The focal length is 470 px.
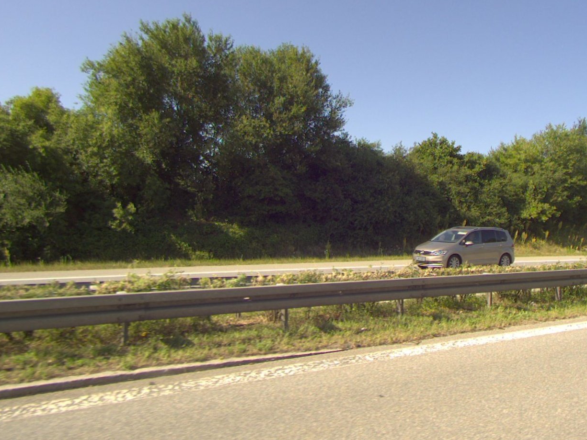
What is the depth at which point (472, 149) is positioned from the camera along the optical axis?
3840 cm

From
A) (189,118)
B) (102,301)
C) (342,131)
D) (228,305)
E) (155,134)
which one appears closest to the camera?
(102,301)

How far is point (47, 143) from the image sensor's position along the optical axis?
2002 centimetres

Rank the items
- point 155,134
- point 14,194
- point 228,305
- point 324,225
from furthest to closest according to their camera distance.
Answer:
1. point 324,225
2. point 155,134
3. point 14,194
4. point 228,305

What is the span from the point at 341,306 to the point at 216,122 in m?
19.8

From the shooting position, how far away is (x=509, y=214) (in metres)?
33.1

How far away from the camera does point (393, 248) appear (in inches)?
1039

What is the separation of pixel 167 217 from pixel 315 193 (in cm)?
758

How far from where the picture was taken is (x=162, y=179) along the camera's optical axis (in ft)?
71.1

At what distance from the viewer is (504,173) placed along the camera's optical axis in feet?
113

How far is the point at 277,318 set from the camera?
20.7 ft

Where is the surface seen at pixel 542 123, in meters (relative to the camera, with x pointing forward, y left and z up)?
(39.12, -21.39, 8.00)

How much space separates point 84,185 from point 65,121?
3125 mm

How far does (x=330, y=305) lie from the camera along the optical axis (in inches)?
278

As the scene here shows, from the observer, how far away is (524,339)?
5782 mm

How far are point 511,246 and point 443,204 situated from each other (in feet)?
43.5

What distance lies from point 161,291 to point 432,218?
26.1 meters

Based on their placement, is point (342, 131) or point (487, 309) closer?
point (487, 309)

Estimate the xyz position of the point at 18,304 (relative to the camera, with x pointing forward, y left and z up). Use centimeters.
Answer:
(481, 267, -80)

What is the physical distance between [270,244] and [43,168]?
10.3 metres

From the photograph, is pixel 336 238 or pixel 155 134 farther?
pixel 336 238

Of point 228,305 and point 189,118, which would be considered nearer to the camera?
point 228,305

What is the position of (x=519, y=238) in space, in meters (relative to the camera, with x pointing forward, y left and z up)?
(18.51, -9.16, -0.70)
